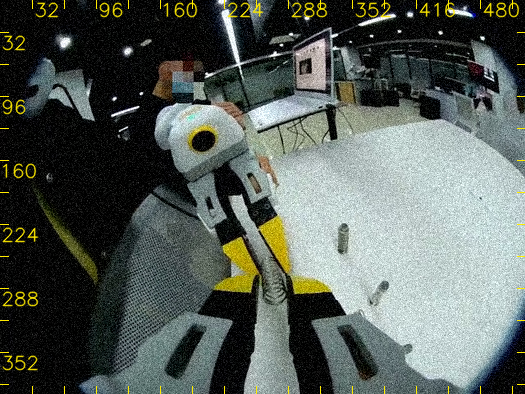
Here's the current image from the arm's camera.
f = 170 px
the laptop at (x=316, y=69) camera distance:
435 mm
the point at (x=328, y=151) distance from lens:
516 mm
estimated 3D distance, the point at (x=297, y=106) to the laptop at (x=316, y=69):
153 mm
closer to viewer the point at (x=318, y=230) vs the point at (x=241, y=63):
the point at (x=318, y=230)
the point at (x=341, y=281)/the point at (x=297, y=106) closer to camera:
the point at (x=341, y=281)
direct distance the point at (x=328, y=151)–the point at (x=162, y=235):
502 mm
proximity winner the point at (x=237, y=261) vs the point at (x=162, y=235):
the point at (x=237, y=261)
